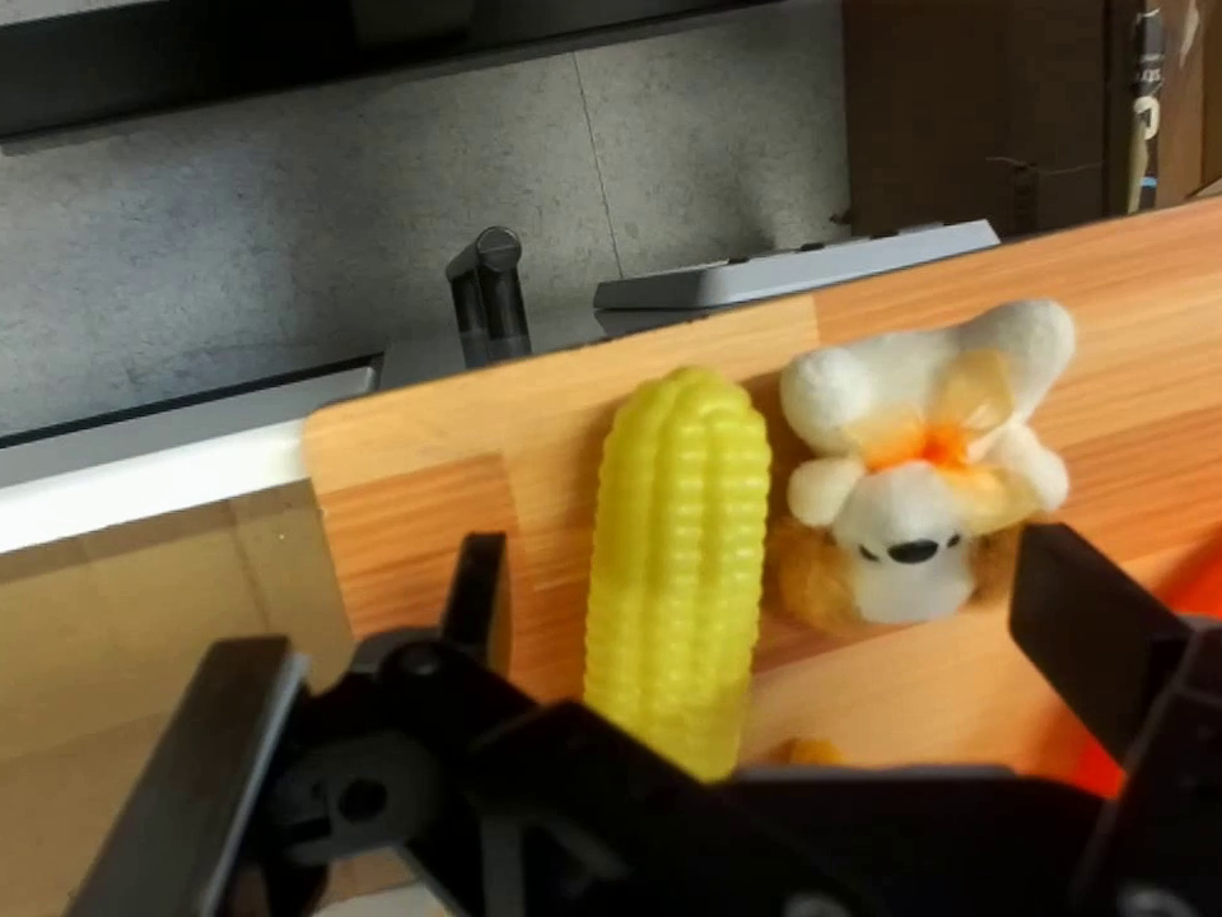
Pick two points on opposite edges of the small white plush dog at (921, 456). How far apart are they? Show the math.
Physical size ≈ 5.6 cm
Endpoints: (914, 623), (927, 329)
Size in pixels = √((927 − 914)² + (623 − 329)²) = 294 px
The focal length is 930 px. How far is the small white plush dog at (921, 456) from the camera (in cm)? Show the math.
Distance from the camera = focal length × physical size ÷ size in pixels = 930 × 5.6 ÷ 294 = 17.7 cm
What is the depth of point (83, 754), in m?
0.258
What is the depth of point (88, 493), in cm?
18.6
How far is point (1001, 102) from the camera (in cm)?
51.2
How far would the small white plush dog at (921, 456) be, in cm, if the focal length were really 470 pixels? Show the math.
Distance from the camera = focal length × physical size ÷ size in pixels = 470 × 5.6 ÷ 294 = 9.0 cm
